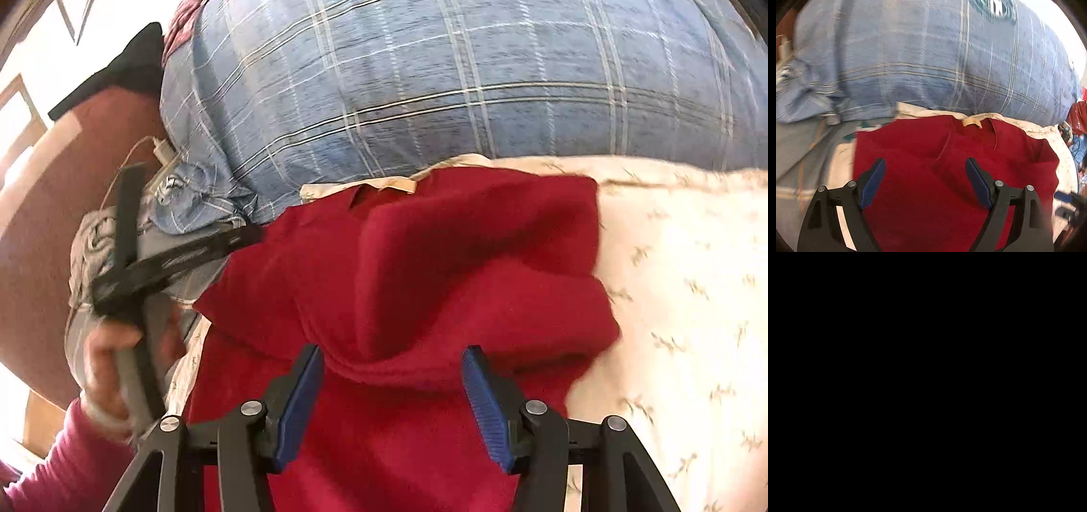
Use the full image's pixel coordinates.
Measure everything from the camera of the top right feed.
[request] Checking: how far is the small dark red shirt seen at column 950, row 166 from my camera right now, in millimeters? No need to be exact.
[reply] 163 mm.
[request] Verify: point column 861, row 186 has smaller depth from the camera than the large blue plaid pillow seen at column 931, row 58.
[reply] Yes.
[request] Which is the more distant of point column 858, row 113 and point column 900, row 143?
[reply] Point column 858, row 113.
